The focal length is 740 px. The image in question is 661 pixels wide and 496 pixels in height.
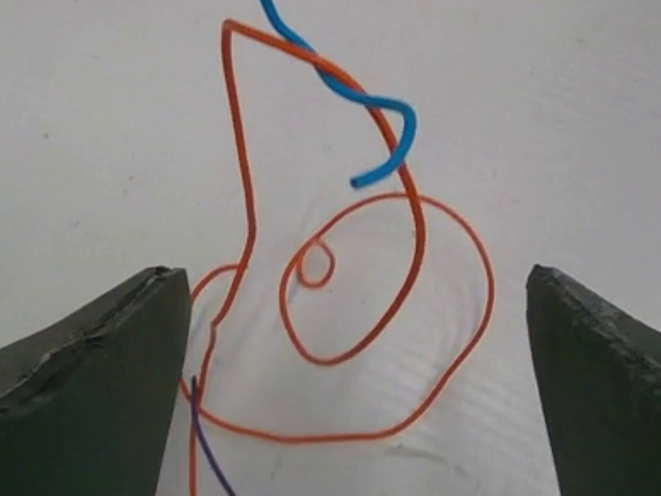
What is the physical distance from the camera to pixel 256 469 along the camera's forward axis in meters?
0.236

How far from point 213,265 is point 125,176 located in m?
0.046

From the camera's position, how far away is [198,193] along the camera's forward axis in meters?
0.261

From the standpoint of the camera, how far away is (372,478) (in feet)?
0.766

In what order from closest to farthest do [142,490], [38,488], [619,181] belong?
1. [38,488]
2. [142,490]
3. [619,181]

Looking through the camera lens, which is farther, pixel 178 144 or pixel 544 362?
pixel 178 144

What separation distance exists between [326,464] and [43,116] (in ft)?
0.522

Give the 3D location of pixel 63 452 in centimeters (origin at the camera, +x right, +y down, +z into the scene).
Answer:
(-3.3, 2.5, 9.4)

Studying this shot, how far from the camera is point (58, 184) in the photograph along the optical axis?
26.4 centimetres

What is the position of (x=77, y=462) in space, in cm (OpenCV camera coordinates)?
(-3.2, 2.7, 9.8)

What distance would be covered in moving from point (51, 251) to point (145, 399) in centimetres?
15.0

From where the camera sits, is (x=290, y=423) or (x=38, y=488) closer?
(x=38, y=488)

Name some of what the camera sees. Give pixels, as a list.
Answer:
- dark purple cable (229,488)
- looped orange cable (241,126)

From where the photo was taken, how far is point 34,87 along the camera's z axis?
275 mm

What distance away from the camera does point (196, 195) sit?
0.261 meters

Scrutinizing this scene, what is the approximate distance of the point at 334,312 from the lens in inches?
9.74

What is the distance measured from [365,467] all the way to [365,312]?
0.048 meters

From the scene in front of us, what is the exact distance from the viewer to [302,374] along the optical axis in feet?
0.797
